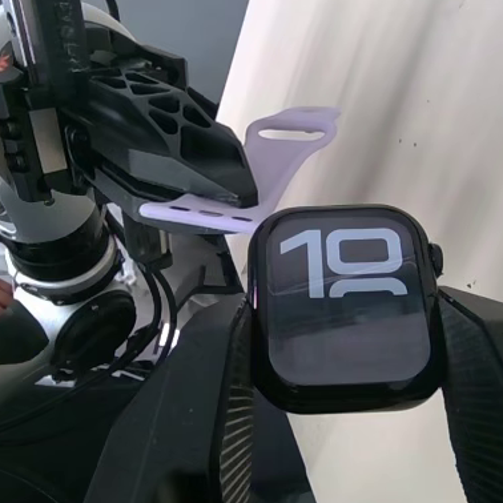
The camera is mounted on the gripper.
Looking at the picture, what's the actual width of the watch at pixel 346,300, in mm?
33 millimeters

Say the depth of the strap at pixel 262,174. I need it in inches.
5.1 inches

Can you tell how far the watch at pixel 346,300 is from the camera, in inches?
3.7 inches

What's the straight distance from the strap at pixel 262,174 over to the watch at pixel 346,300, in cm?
4.7 centimeters

